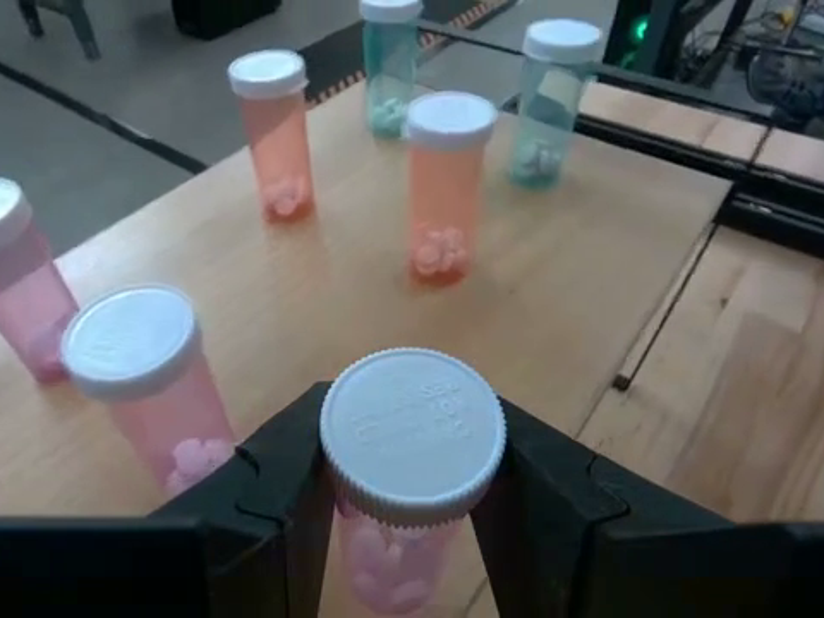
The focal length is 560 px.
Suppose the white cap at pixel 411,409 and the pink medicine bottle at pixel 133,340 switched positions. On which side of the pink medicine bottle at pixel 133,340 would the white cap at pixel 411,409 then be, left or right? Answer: left
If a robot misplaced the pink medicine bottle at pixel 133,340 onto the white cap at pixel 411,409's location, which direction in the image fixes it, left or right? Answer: left
